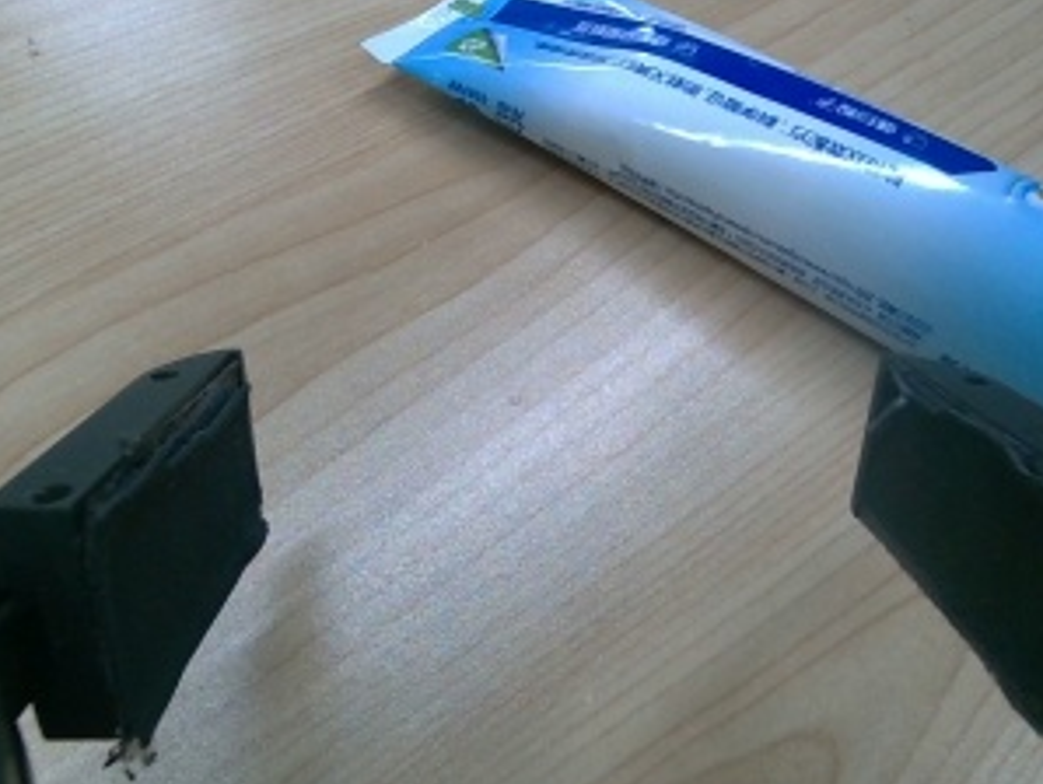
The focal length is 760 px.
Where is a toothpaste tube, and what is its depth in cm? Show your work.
Position in the image: (967, 264)
Endpoints: (803, 295), (895, 118)
Span in the image = sqrt((895 - 803)^2 + (295 - 118)^2) = 199 px
Physical span ≈ 3.5 cm
Depth = focal length * physical span / span in the image = 760 * 3.5 / 199 = 13.4 cm
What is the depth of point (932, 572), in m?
0.09
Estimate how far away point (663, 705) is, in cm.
11.9
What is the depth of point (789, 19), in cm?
20.1
